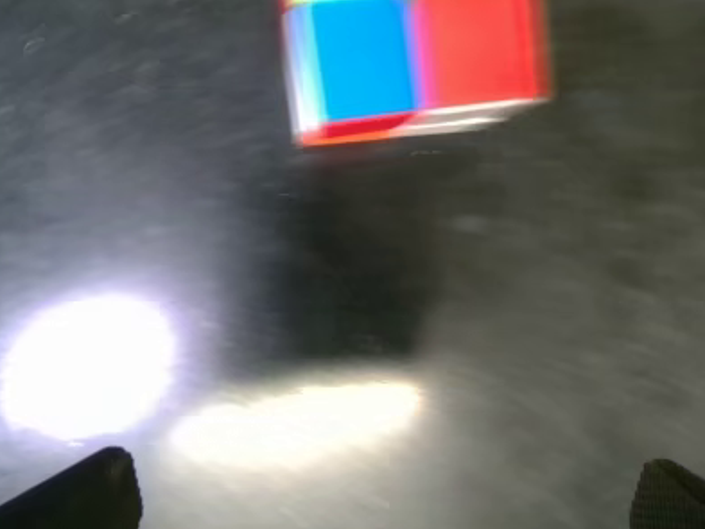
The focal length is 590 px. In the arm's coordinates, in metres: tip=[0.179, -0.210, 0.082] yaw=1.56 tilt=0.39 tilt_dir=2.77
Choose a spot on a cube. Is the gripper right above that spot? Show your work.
Cube: pixel (413, 47)
Going straight down, the gripper lands at: (353, 354)
Offset right in the image ≈ 0.007 m
Offset up in the image ≈ 0.075 m
Image right, in the arm's axes = (cos(yaw), sin(yaw)) = (cos(1.56), sin(1.56)) = (0.011, 1.000)
Image up, in the arm's axes = (-sin(yaw), cos(yaw)) = (-1.000, 0.011)
Move = offset right × image right + offset up × image up = 0.007 × (0.011, 1.000) + 0.075 × (-1.000, 0.011) = (-0.075, 0.008) m
Target = tip + move = (0.179, -0.210) + (-0.075, 0.008) = (0.104, -0.202) m
Distance to move = √((-0.075)² + 0.008²) = 0.075 m
Lined up (within 0.02 m)? 0.075 ≥ 0.02, so no
